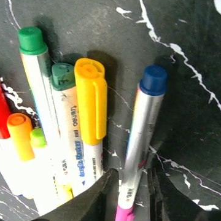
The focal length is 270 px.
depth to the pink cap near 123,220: 18.0 centimeters
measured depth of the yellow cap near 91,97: 10.9 centimeters
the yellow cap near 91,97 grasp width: 1.2 centimeters
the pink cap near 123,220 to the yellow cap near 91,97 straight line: 10.0 centimeters
